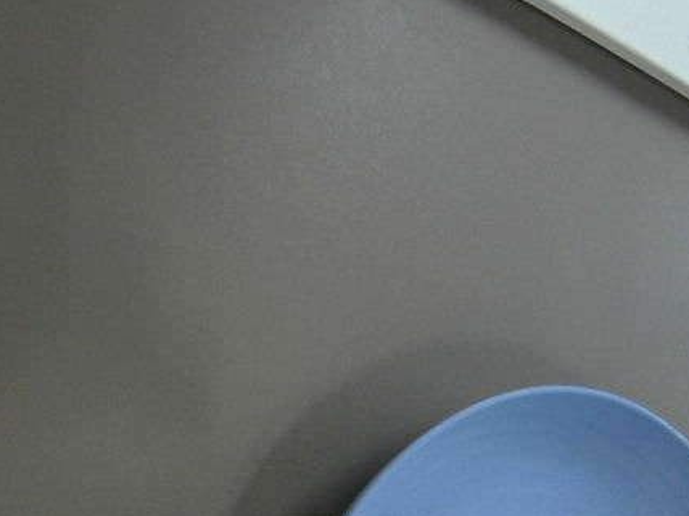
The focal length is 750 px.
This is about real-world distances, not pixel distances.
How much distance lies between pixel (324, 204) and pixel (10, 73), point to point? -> 103 mm
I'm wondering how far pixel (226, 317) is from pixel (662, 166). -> 217 mm
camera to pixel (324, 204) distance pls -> 256 mm
